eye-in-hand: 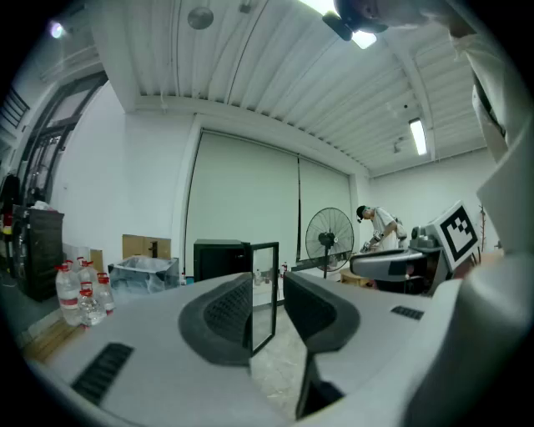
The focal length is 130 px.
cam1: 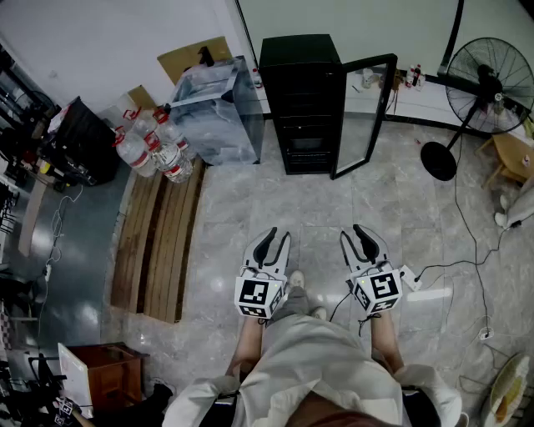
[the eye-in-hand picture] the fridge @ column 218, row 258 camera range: 79 cm
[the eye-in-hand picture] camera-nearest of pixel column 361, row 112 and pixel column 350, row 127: pixel column 361, row 112
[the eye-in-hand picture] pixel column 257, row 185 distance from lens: 183 cm
